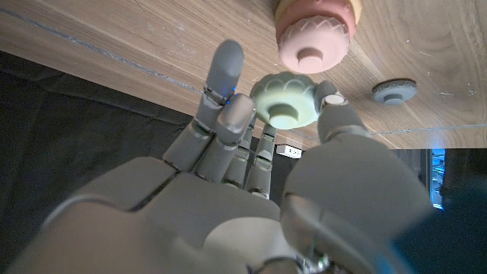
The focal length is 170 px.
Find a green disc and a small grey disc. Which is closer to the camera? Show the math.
Green disc: pixel (285, 103), depth ≈ 12.7 cm
Small grey disc: pixel (395, 91), depth ≈ 29.2 cm
Comparison: 12.7 < 29.2
Closer to the camera: green disc
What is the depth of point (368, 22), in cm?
20.1
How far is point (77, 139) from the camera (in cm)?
51.2
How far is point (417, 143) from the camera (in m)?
0.568
